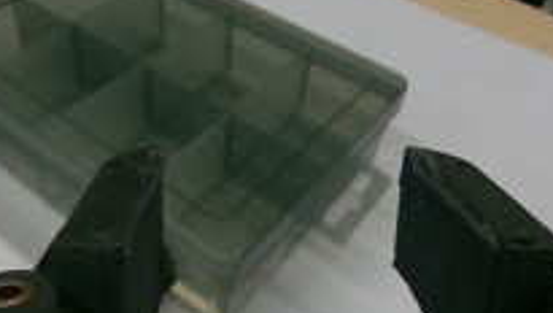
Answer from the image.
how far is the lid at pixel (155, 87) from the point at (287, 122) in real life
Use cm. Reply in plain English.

My estimate is 6.5 cm.

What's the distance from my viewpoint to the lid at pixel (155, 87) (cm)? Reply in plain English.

I'd estimate 26.5 cm.

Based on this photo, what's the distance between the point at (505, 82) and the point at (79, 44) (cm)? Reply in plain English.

approx 23.9 cm

